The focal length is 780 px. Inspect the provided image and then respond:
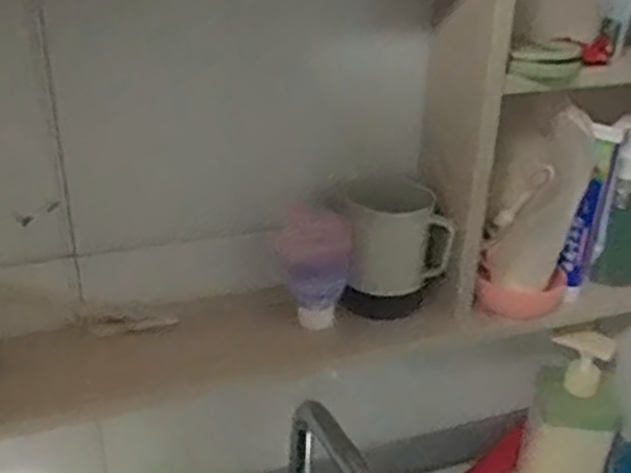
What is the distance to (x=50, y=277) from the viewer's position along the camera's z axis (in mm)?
651

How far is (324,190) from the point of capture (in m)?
0.68

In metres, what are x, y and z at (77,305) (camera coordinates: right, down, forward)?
(-0.207, 0.060, 0.673)

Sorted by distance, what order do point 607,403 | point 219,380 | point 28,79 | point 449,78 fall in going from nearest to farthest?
point 28,79 < point 449,78 < point 219,380 < point 607,403

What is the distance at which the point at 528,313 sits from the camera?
0.70 metres

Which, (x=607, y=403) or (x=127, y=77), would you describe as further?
(x=607, y=403)

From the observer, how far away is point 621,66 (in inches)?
31.05

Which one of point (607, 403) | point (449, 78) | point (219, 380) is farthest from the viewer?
point (607, 403)

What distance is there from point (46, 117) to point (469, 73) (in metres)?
0.34

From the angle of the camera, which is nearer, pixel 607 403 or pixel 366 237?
pixel 366 237

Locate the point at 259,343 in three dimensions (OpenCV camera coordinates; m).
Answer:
(-0.052, 0.099, 0.720)

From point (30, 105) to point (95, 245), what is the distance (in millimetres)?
180

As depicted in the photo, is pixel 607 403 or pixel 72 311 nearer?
pixel 72 311

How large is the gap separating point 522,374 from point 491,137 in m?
0.32

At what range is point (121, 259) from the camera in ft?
2.39

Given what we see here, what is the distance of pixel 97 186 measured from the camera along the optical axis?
733 millimetres

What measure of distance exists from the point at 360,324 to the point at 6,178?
0.33 meters

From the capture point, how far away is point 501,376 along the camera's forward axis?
86.6 cm

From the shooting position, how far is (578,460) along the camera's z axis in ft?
2.71

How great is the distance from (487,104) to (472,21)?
6.6 centimetres

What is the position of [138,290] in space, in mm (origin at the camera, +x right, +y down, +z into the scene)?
(-168, 51, 732)

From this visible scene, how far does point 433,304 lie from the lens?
2.348ft

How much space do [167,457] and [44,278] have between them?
0.750 ft
